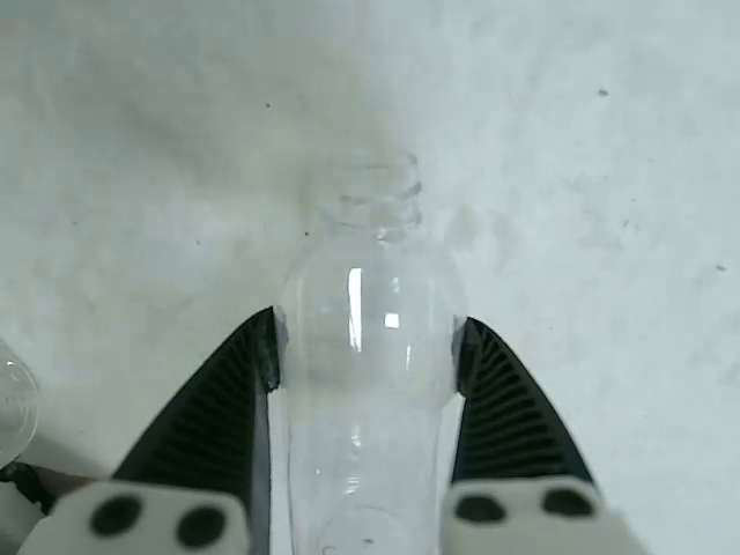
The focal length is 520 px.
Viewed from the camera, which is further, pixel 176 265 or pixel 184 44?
pixel 176 265

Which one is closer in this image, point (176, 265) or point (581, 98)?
point (581, 98)

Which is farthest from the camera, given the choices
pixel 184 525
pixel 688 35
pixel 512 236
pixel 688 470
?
pixel 688 470

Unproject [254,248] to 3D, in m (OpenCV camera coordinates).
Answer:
(-0.039, -0.009, 0.158)

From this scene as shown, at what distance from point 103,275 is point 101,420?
6.4 centimetres

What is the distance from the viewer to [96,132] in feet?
0.478

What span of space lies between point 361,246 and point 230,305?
0.168ft

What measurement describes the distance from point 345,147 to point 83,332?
112mm

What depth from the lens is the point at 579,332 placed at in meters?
0.164

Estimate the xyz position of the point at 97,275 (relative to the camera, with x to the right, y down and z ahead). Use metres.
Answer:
(-0.091, -0.001, 0.167)

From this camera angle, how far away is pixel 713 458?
0.184 meters

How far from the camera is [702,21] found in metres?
0.123

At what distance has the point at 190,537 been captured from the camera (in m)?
0.070

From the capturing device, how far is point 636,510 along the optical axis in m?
0.197

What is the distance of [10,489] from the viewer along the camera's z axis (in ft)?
0.713

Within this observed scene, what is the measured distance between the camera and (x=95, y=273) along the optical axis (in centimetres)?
16.7

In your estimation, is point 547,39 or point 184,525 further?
point 547,39

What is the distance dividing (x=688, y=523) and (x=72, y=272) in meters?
0.239

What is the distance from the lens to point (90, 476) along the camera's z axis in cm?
21.4

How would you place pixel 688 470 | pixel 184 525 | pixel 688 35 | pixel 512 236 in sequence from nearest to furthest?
pixel 184 525 → pixel 688 35 → pixel 512 236 → pixel 688 470

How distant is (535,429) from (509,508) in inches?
0.88

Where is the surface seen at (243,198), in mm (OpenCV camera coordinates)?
(-40, -23, 151)

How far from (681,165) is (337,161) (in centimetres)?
9.2
